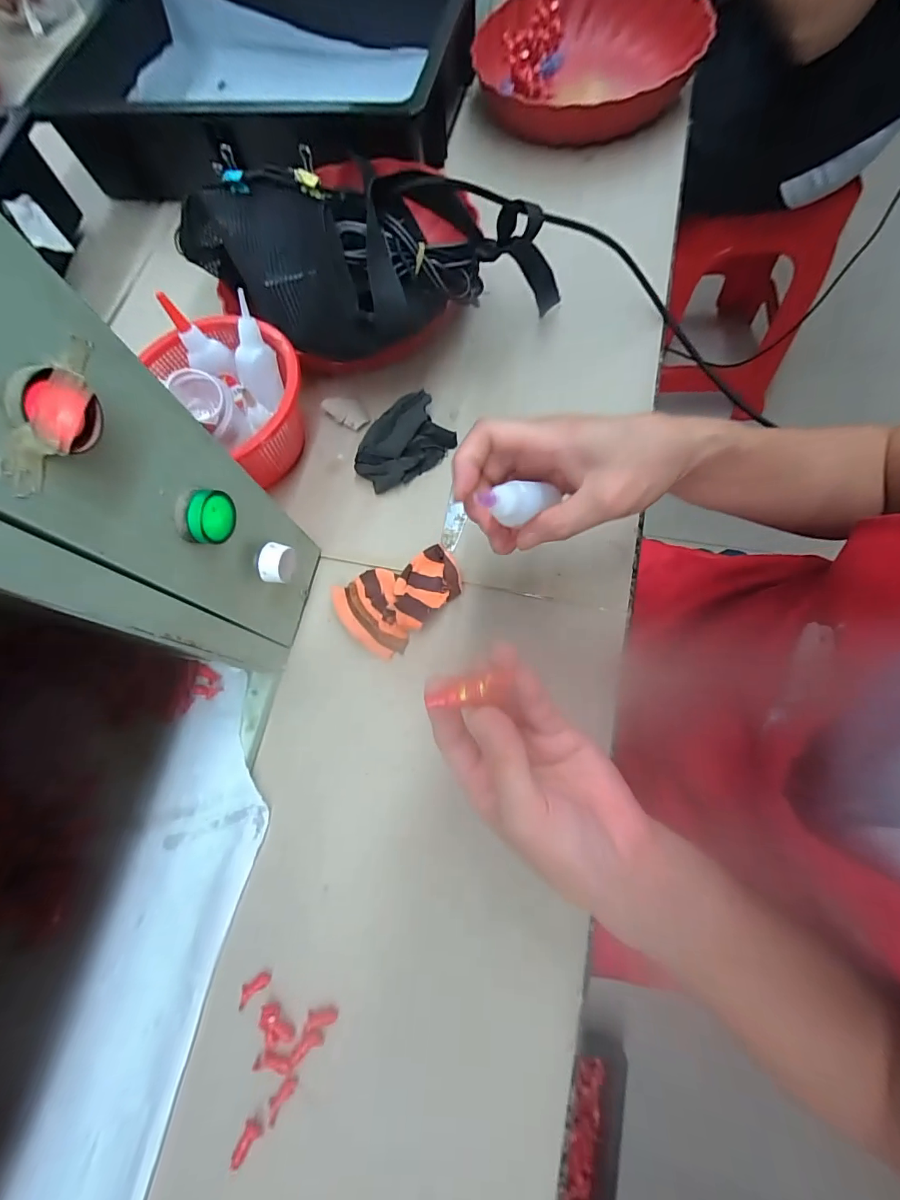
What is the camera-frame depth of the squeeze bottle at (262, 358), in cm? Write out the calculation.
Opposite edges: (240, 287), (271, 413)
Actual span across the line of sight: about 10.5 cm
Span in pixels = sqrt((271 - 240)^2 + (413 - 287)^2) = 130 px
Focal length: about 460 px
Distance from the camera = focal length * actual span / span in pixels = 460 * 10.5 / 130 = 37.2 cm
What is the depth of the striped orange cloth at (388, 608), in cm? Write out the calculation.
Opposite edges: (342, 626), (456, 566)
Actual span across the line of sight: about 9.9 cm
Span in pixels = sqrt((456 - 342)^2 + (626 - 566)^2) = 129 px
Distance from the camera = focal length * actual span / span in pixels = 460 * 9.9 / 129 = 35.3 cm
